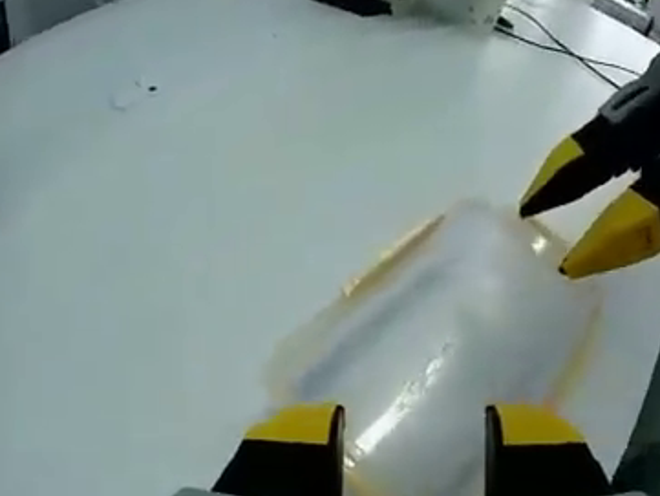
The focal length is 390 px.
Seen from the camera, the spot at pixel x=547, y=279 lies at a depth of 0.27 metres.
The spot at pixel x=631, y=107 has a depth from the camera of 0.14 metres.
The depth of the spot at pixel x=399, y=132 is 0.37 metres.
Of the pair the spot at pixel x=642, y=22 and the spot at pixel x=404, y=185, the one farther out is the spot at pixel x=642, y=22.
